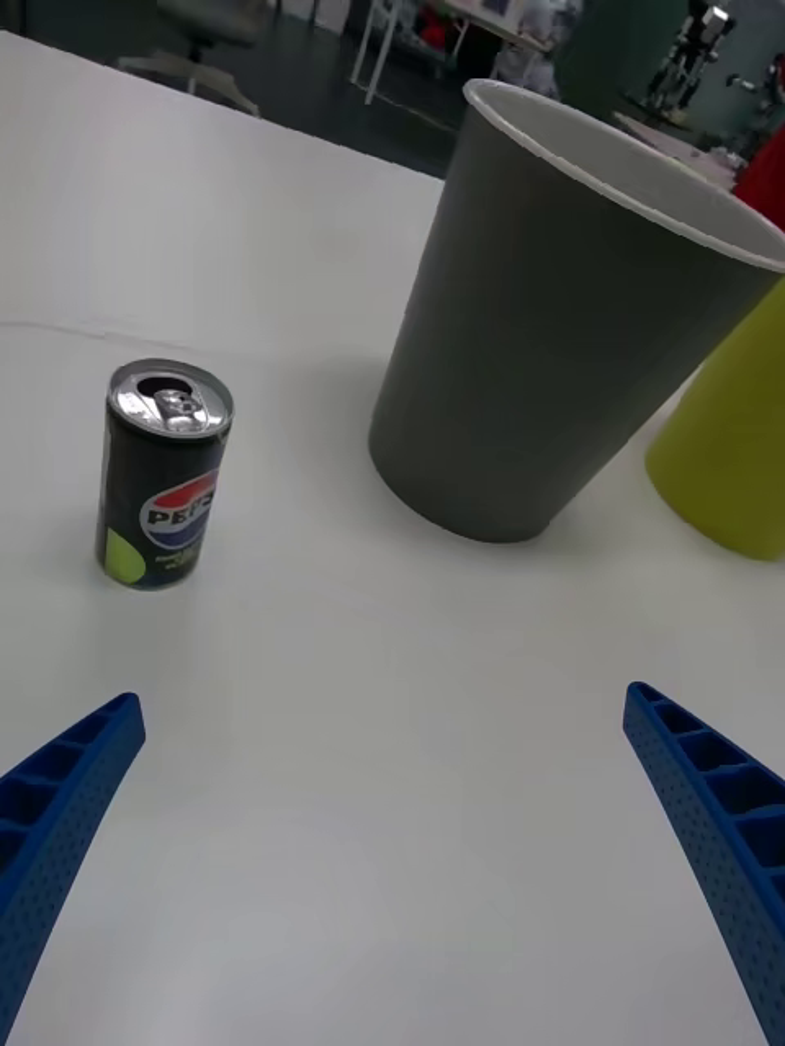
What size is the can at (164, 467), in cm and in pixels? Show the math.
Real size ~ 11.3 cm
Opposite edges: (156, 588), (173, 361)
Apparent size = sqrt((173 - 156)**2 + (588 - 361)**2) = 228 px
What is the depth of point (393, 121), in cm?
433.4
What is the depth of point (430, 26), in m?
5.190
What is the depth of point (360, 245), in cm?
72.7
